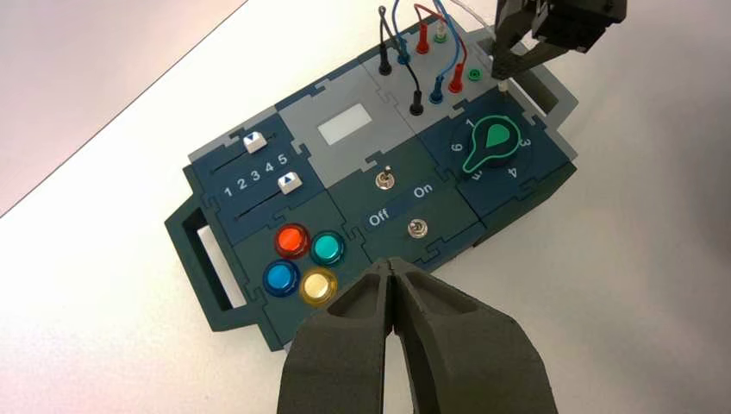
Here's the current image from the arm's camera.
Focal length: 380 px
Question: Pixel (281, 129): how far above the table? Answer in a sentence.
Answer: Its height is 8.3 centimetres.

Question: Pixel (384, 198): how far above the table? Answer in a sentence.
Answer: Its height is 8.5 centimetres.

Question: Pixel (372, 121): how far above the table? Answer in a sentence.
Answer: It's 8.4 centimetres up.

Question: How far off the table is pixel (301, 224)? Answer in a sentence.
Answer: It's 8.4 centimetres up.

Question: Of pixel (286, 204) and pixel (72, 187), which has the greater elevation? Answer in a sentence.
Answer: Pixel (286, 204) is higher.

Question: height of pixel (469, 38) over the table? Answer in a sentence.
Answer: It's 8.5 centimetres up.

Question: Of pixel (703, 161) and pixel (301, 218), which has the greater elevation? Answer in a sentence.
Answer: It's pixel (301, 218).

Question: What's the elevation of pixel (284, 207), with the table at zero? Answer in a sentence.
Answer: It's 8.4 centimetres up.

